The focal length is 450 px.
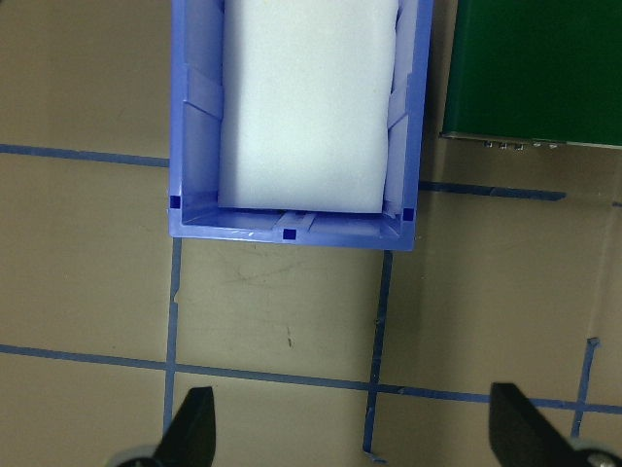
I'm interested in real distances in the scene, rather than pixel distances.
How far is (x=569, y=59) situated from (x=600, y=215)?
0.585ft

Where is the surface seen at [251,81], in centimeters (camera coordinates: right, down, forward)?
(-6.4, -15.3, 45.2)

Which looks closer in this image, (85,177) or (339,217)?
(339,217)

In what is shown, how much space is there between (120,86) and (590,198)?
0.523 meters

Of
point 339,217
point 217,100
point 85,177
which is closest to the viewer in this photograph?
point 217,100

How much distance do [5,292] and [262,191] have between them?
33.8cm

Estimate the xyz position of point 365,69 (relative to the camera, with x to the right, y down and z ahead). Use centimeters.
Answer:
(5.1, -16.3, 44.7)

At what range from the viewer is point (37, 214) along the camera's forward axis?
0.515 m

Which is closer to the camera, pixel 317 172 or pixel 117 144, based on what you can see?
pixel 317 172

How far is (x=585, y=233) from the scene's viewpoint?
1.600 ft

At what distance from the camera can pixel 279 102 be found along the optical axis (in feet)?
1.490

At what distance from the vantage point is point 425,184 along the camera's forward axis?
0.489 metres

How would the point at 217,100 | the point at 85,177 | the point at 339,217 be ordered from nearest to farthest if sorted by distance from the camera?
the point at 217,100 < the point at 339,217 < the point at 85,177

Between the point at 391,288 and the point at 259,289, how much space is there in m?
0.150

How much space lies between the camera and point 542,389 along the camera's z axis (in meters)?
0.513

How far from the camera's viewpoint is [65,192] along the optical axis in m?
0.510

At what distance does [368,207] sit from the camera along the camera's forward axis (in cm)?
46.3

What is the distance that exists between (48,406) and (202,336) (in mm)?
216

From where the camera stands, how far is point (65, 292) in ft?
1.725

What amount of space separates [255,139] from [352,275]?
183 mm

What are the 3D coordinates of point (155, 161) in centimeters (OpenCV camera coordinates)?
(-17.7, -8.0, 50.0)

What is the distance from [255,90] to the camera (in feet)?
1.487

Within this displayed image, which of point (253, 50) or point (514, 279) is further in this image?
point (514, 279)
